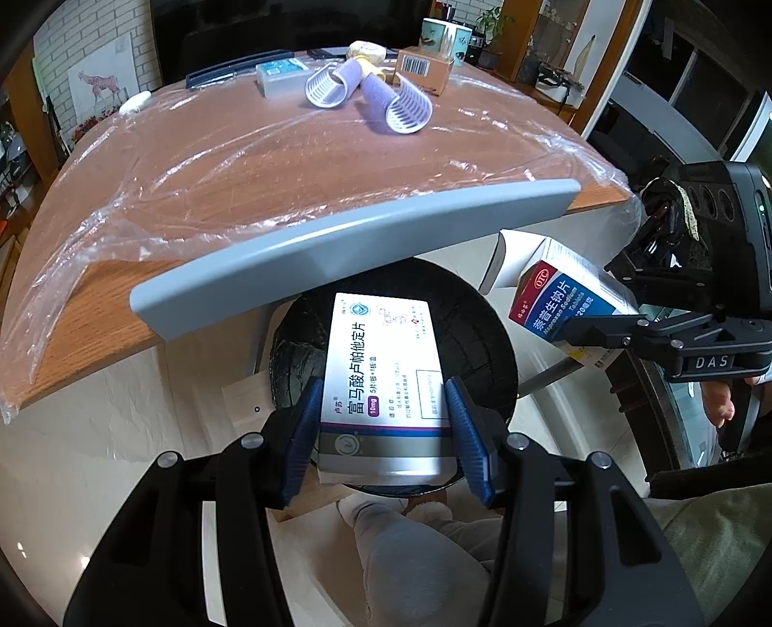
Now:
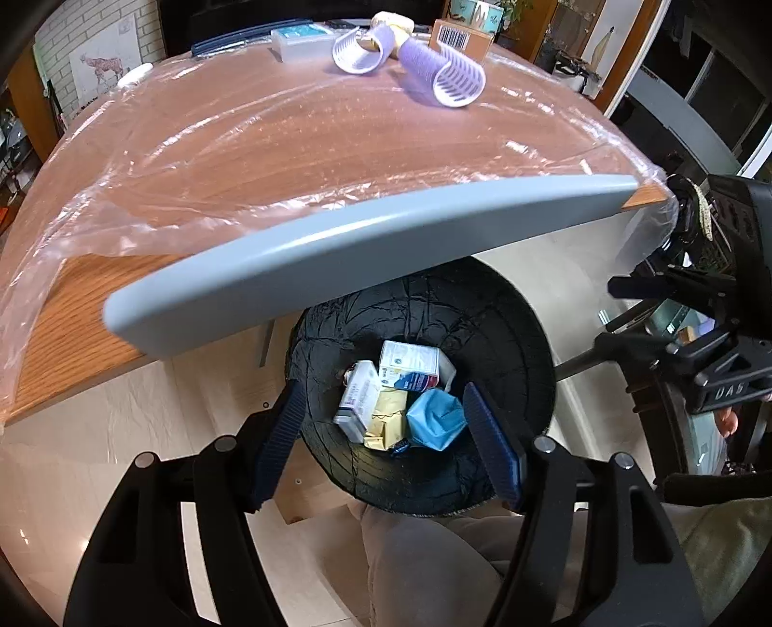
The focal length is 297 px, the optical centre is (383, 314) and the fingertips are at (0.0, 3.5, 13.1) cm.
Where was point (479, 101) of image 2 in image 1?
[430, 125]
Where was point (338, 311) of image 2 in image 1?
[318, 319]
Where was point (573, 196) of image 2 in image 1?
[505, 201]
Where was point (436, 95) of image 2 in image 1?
[390, 125]
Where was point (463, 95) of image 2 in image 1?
[415, 122]
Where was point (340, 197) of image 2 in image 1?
[303, 216]
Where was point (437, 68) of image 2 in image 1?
[389, 101]
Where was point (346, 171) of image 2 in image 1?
[309, 197]
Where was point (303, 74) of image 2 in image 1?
[282, 109]
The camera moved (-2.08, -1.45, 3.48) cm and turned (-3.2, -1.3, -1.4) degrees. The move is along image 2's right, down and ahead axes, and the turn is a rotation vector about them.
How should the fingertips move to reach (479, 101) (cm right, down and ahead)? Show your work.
In image 1: (430, 125)
Lens distortion: too large to triangulate
Depth ~ 17.4 cm
Right of the camera ~ 7.3 cm
Down from the camera ~ -16.3 cm
Offset = (right, down, depth) - fingertips = (7.3, -16.3, 17.4) - (0.0, 3.5, 13.1) = (7.3, -19.8, 4.3) cm
Between the fingers? no
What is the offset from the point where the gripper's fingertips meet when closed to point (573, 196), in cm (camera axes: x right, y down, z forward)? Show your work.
In image 1: (505, 201)
Lens distortion: too large to triangulate
Depth ~ 11.1 cm
Right of the camera ~ 9.0 cm
Down from the camera ~ -5.6 cm
Offset = (right, down, depth) - fingertips = (9.0, -5.6, 11.1) - (0.0, 3.5, 13.1) = (9.0, -9.1, -2.0) cm
Between the fingers? no
